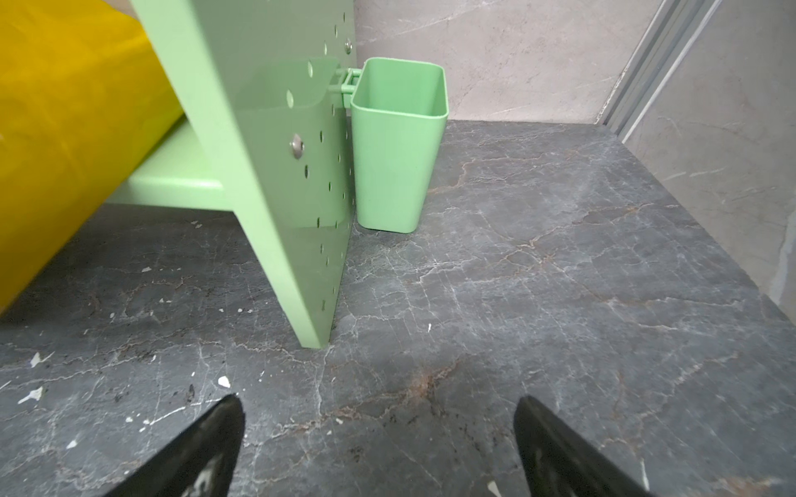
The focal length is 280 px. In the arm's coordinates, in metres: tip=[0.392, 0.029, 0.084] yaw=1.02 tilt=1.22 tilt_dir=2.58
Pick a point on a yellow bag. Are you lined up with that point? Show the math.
Yellow bag: at (89, 106)
Where the gripper would land if lowered vertically: (382, 452)
Error right in the picture ≈ -0.082 m
Error up in the picture ≈ 0.049 m
Picture right, in the arm's axes = (cos(yaw), sin(yaw)) = (cos(1.02), sin(1.02)) = (0.523, 0.852)
Picture up, in the arm's axes = (-sin(yaw), cos(yaw)) = (-0.852, 0.523)
Move = error right × picture right + error up × picture up = -0.082 × (0.523, 0.852) + 0.049 × (-0.852, 0.523) = (-0.085, -0.044) m
New position = tip + move = (0.392, 0.029) + (-0.085, -0.044) = (0.307, -0.015) m
Distance to move = √((-0.085)² + (-0.044)²) = 0.096 m
Lined up (within 0.02 m)? 0.096 ≥ 0.02, so no
